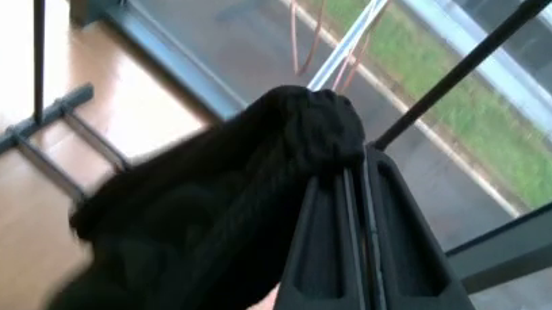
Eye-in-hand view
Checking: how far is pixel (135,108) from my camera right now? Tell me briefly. Estimated at 1.52 m.
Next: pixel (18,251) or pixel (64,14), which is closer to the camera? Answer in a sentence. Pixel (18,251) is the nearer one.
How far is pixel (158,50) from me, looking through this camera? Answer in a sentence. The depth is 1.61 m.
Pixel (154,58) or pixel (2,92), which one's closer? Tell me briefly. Looks like pixel (2,92).
